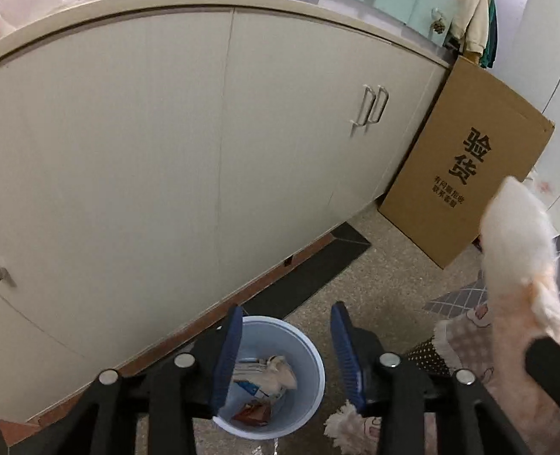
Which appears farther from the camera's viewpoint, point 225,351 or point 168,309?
point 168,309

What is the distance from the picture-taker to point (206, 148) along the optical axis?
33.0 centimetres

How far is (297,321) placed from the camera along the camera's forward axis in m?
0.779

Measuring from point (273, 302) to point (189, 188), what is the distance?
552mm

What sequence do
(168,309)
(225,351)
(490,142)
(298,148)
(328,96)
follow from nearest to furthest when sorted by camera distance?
(225,351)
(328,96)
(298,148)
(168,309)
(490,142)

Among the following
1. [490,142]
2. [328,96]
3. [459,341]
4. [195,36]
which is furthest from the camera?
[490,142]

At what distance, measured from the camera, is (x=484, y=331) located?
252 millimetres

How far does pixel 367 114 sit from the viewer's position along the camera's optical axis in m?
0.561

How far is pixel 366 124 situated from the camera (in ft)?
1.940

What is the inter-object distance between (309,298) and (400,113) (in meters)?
0.662

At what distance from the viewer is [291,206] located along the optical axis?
0.623m

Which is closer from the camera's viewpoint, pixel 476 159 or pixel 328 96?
pixel 328 96

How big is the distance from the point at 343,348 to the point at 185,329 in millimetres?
675

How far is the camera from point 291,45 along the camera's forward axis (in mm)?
293

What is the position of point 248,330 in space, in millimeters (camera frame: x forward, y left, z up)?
(524, 67, -217)

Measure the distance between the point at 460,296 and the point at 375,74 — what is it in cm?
48.4

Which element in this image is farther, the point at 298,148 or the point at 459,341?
the point at 298,148

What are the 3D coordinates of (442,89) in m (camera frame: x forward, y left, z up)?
(0.740, -0.599, 0.527)

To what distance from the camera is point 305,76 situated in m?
0.355

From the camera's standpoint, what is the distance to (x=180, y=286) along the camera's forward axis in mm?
508

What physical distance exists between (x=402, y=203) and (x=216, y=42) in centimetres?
107.5

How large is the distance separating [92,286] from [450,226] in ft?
3.922

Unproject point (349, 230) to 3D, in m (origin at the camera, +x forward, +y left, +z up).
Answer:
(1.085, -0.294, -0.012)
